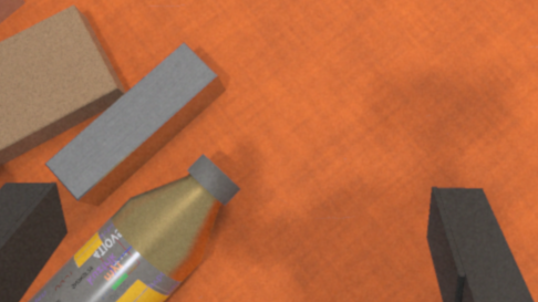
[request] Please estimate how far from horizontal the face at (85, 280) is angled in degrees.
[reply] ~13°
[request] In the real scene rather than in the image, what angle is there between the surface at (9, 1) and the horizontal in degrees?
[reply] ~90°
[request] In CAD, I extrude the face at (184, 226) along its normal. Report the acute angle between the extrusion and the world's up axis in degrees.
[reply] ~37°
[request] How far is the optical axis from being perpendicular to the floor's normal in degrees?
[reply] ~78°
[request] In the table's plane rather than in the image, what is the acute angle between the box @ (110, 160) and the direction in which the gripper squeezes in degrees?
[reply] ~45°
